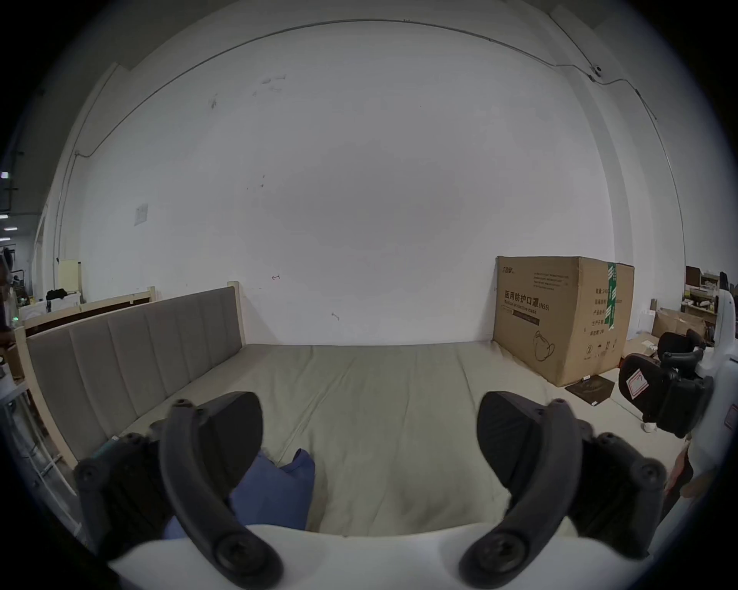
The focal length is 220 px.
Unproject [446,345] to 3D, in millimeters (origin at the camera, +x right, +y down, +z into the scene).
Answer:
(422, 270, 1136)

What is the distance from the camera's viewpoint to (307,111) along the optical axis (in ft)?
3.257

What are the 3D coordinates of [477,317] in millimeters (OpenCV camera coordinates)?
(632, 127, 1169)

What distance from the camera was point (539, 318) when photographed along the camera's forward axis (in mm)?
757

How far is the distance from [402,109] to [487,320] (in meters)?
1.375

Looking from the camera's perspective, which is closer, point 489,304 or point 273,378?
point 273,378

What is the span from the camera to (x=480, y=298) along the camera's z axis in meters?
1.154

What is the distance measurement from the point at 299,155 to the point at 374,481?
4.715 feet

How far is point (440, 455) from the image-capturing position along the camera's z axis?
0.410 metres

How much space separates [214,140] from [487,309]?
2.114m

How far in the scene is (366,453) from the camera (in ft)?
1.422

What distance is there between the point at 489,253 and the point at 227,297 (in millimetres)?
1477

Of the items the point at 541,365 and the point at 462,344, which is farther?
the point at 462,344

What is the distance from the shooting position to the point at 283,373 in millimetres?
842

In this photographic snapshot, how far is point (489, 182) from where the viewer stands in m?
1.042

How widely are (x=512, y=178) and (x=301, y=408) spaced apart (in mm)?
1586

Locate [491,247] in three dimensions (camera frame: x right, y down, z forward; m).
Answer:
(0.697, -0.280, 1.106)

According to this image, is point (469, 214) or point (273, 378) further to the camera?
point (469, 214)

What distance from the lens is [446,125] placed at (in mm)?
993

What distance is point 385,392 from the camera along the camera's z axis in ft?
2.313

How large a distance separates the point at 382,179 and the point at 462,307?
83.3 cm
